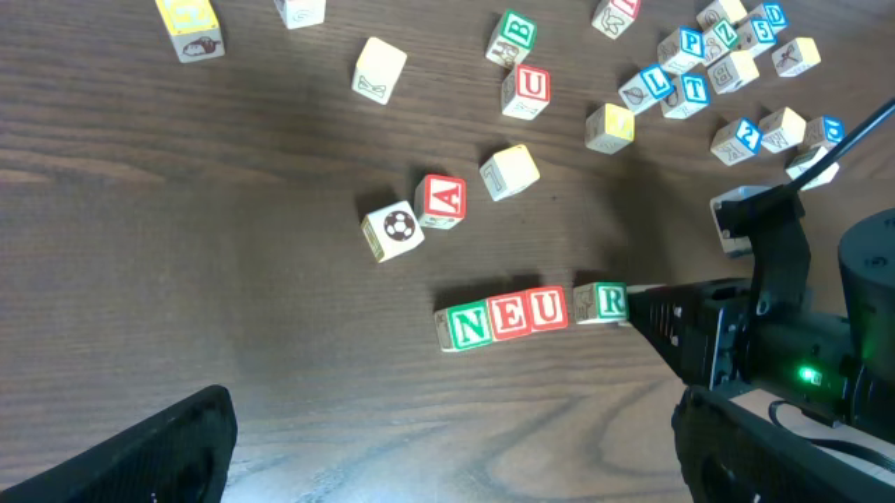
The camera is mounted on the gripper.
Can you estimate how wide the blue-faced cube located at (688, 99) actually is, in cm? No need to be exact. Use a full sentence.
The span of the blue-faced cube located at (688, 99) from edge to edge is 4 cm.
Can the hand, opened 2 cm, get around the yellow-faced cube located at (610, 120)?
No.
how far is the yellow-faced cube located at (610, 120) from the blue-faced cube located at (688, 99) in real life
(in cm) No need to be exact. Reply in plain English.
Straight-line distance, the blue-faced cube located at (688, 99) to the yellow-faced cube located at (610, 120): 10 cm.
